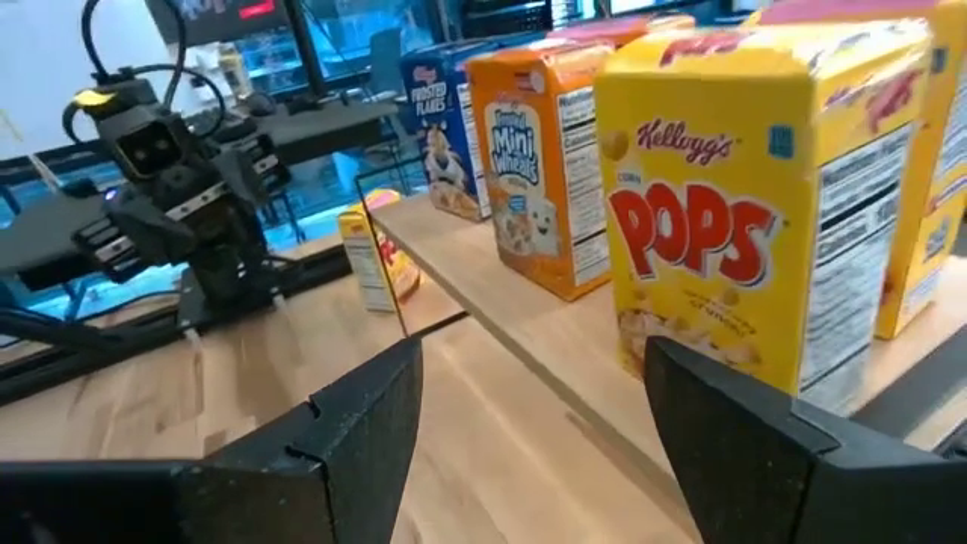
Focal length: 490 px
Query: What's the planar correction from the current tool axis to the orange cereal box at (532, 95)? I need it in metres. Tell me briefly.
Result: Move 0.007 m right and 0.053 m up.
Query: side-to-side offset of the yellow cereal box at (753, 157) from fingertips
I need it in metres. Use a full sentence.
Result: With respect to the gripper tips, the lateral displacement of the yellow cereal box at (753, 157) is 0.054 m right.
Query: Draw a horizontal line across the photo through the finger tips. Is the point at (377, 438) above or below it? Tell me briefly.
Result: The point at (377, 438) appears below the finger tips in the photo.
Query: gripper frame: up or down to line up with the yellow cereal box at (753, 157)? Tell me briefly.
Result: The gripper should go up.
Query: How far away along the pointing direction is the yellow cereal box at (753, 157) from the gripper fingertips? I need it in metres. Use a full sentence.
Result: Counting only the direction the gripper points, the yellow cereal box at (753, 157) is ahead of the jaw tips by 0.028 m.
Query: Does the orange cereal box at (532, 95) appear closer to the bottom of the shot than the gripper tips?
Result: No.
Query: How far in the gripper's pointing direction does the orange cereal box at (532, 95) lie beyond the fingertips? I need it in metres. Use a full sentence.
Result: Only counting the approach direction, the orange cereal box at (532, 95) is forward of the fingertip plane by 0.138 m.
